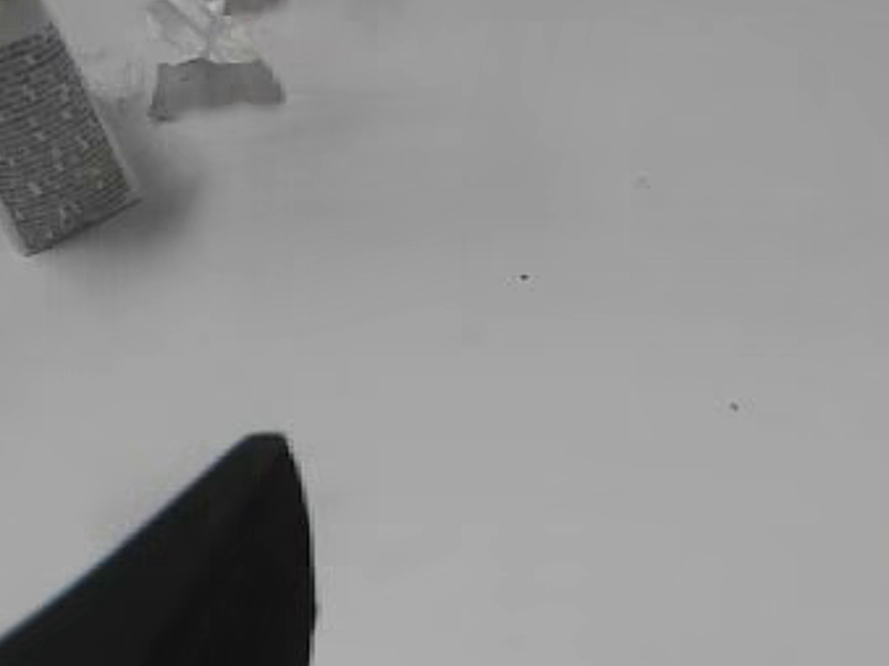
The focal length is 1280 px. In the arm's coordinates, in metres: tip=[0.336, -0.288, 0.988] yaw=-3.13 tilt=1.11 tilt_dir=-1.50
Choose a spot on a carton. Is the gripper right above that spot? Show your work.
Carton: at (22, 85)
Spot straight below the gripper: below the image
Gap right in the image ≈ -0.181 m
Gap up in the image ≈ 0.219 m
Image right, in the arm's axes = (cos(yaw), sin(yaw)) = (cos(-3.13), sin(-3.13)) = (-1.000, -0.012)
Image up, in the arm's axes = (-sin(yaw), cos(yaw)) = (0.012, -1.000)
Move = gap right * image right + gap up * image up = -0.181 * (-1.000, -0.012) + 0.219 * (0.012, -1.000) = (0.184, -0.217) m
New position = tip + move = (0.336, -0.288) + (0.184, -0.217) = (0.520, -0.505) m
Distance to move = sqrt(0.184^2 + (-0.217)^2) = 0.285 m
Lined up (within 0.02 m)? 0.285 >= 0.02, so no
